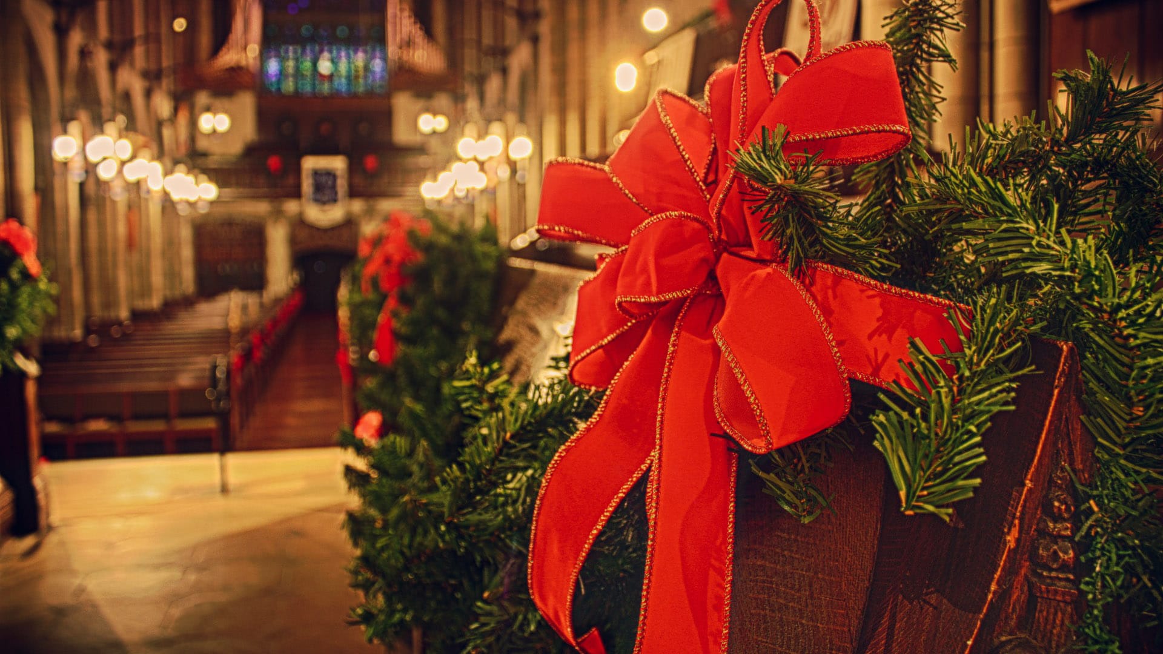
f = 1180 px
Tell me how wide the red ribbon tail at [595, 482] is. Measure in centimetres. ~6 centimetres.
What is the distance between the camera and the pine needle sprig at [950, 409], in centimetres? ~79 centimetres.
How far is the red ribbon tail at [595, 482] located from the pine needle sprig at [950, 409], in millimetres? ~274 millimetres.
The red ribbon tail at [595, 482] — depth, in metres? ~0.91 metres.
